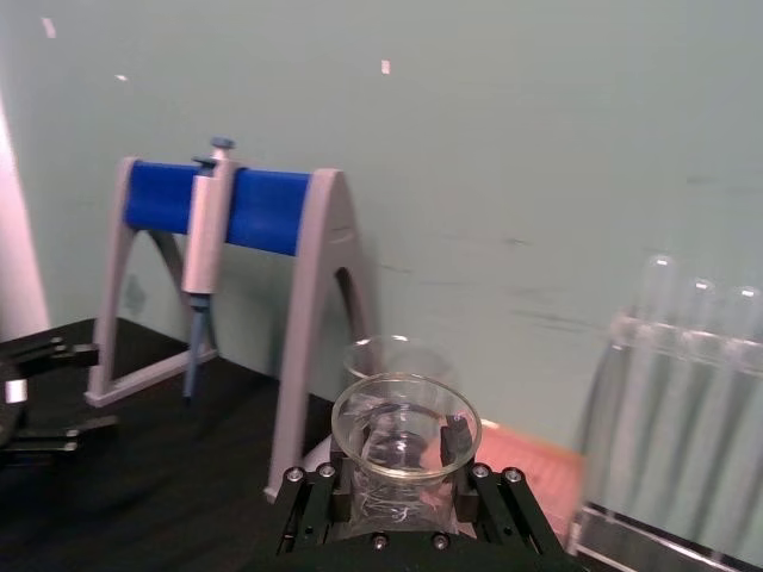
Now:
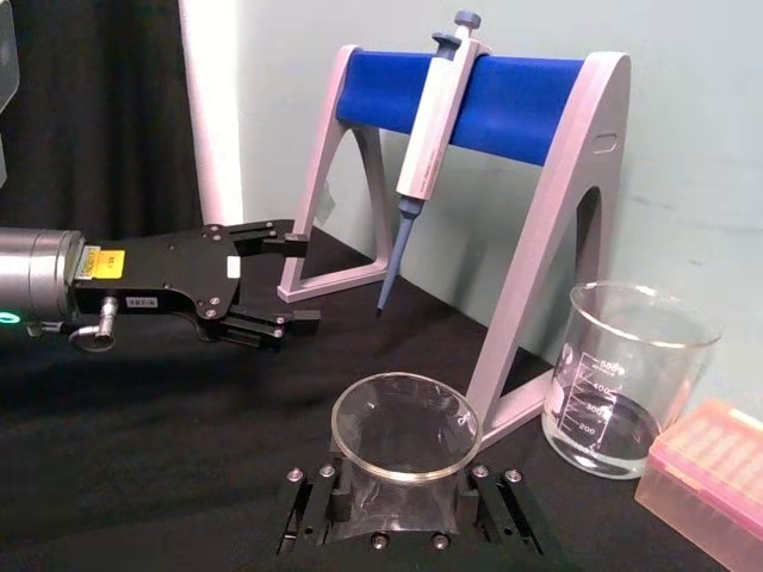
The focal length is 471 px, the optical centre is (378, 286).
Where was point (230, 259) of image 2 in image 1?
[11, 384]
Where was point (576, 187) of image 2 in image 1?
[324, 271]
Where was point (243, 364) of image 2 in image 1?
[48, 483]
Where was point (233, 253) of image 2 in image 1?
[14, 377]
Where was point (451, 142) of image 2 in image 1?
[226, 241]
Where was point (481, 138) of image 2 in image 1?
[248, 237]
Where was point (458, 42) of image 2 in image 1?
[215, 162]
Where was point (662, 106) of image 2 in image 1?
[386, 197]
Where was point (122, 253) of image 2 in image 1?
out of view
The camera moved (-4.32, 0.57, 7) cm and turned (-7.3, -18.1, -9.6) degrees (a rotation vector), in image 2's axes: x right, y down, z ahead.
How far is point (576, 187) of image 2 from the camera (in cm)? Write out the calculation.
Match in image 1: (324, 271)
Lens distortion: small
With the camera's turn undone = (324, 271) rotated by (7.3, 18.1, 9.6) degrees = (483, 213)
Disparity in x = 483 - 576 = -93 px
Pixels from centre = 483 - 378 = 105 px
Depth = (focal length * move right - pixels from centre * move ahead) / disparity = (471 * (-4.32) - 105 * 7) / (-93) = (-2034.72 - 735) / (-93) = -2769.72 / (-93) = 29.8 cm
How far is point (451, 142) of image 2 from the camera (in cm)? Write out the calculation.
Match in image 1: (226, 241)
Lens distortion: small
With the camera's turn undone = (226, 241) rotated by (7.3, 18.1, 9.6) degrees = (392, 171)
Disparity in x = 392 - 451 = -59 px
Pixels from centre = 392 - 378 = 14 px
Depth = (focal length * move right - pixels from centre * move ahead) / disparity = (471 * (-4.32) - 14 * 7) / (-59) = (-2034.72 - 98) / (-59) = -2132.72 / (-59) = 36.1 cm
